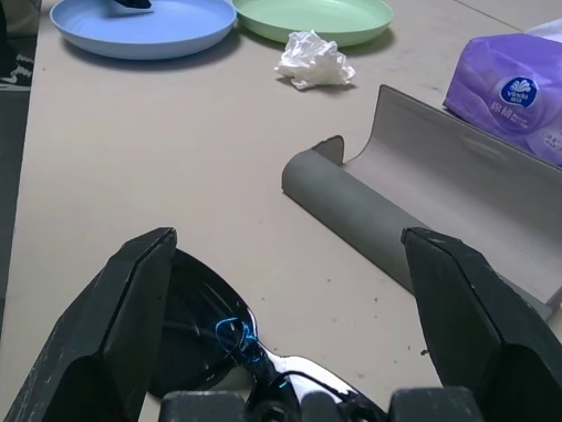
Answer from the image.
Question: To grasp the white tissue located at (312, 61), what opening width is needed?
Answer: 4.1 centimeters

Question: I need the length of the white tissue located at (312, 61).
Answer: 6.4 centimeters

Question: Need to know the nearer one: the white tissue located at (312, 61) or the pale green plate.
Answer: The white tissue

